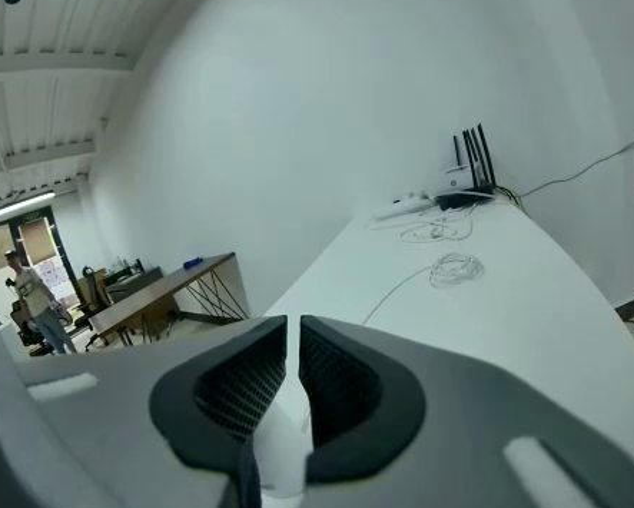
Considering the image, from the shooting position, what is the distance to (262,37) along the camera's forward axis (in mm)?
729

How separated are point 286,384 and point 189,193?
1563 mm

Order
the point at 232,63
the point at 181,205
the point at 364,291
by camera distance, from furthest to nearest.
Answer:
the point at 181,205 > the point at 232,63 > the point at 364,291

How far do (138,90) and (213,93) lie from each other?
112.1 cm

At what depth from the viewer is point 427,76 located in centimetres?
61.3

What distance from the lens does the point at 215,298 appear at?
176.4 centimetres

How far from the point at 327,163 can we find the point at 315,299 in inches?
27.40

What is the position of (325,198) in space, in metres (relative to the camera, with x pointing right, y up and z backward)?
(0.044, 0.270, -1.025)

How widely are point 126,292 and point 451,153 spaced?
2.955 m

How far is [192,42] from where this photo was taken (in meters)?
0.840

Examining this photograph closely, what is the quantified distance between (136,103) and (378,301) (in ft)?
7.890

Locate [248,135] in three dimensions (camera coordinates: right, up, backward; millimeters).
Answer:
(-374, 642, -1021)

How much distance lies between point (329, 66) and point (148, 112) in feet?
5.333

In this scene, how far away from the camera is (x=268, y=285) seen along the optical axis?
145.8 centimetres

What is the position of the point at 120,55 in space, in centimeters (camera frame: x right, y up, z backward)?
(-180.4, 174.2, -97.0)

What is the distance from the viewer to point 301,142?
940 millimetres

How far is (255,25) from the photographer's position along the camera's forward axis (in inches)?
27.56

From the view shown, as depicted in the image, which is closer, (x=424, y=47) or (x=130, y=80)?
(x=424, y=47)

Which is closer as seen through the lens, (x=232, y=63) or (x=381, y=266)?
(x=381, y=266)

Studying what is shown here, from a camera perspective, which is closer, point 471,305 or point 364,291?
point 471,305

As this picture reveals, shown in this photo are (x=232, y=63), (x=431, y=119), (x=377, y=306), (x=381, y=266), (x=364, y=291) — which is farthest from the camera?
(x=232, y=63)

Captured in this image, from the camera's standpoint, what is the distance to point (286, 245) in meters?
1.244

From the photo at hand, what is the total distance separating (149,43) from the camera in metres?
0.940
